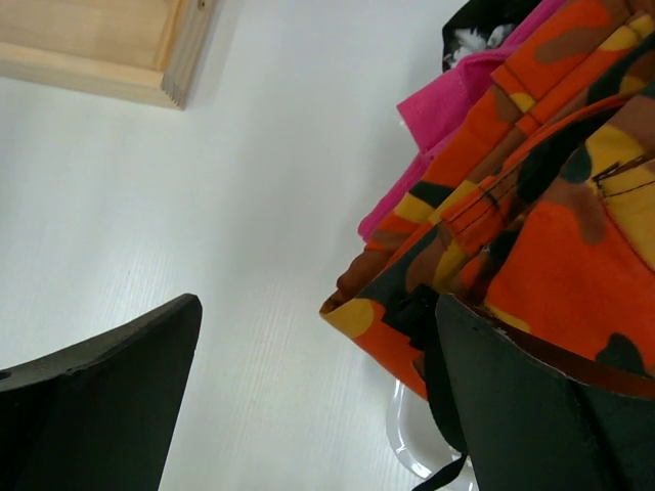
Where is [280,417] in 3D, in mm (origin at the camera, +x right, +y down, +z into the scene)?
(-44, 161, 381)

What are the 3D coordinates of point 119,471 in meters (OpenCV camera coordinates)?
(-0.047, 0.051, 0.090)

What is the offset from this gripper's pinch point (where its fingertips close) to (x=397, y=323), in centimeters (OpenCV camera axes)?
(3.9, 1.8, 5.5)

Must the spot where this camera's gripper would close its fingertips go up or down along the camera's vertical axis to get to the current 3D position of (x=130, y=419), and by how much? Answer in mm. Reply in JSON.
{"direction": "down", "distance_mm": 21}

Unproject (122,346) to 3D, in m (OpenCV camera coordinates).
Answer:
(-0.048, 0.023, 0.094)

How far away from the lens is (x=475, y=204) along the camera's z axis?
186 millimetres

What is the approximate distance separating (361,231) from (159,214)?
25.2cm

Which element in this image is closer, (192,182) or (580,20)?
(580,20)

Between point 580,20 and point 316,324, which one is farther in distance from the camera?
point 316,324

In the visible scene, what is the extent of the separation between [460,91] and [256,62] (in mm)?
283

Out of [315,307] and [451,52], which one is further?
[315,307]

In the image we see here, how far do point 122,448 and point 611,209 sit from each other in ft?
0.602

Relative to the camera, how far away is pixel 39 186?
438 millimetres

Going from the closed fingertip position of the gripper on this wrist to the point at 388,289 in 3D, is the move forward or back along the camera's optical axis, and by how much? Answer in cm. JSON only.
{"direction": "forward", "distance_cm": 6.0}

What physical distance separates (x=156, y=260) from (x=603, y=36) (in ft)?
1.305

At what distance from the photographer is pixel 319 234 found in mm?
403

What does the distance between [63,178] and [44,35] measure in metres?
0.174

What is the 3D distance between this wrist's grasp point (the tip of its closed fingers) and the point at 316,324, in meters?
0.248

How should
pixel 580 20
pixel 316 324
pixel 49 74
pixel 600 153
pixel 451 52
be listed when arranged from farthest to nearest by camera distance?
pixel 49 74
pixel 316 324
pixel 451 52
pixel 580 20
pixel 600 153

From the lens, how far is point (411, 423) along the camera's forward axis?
0.281m

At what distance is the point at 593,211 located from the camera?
16.0 cm

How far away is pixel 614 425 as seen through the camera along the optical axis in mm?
60

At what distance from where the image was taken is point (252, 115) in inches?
16.84

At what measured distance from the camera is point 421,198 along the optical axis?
8.80 inches

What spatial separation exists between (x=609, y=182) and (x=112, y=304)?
0.429m

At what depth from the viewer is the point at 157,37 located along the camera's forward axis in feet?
1.456

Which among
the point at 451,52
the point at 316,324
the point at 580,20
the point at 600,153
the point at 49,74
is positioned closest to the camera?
the point at 600,153
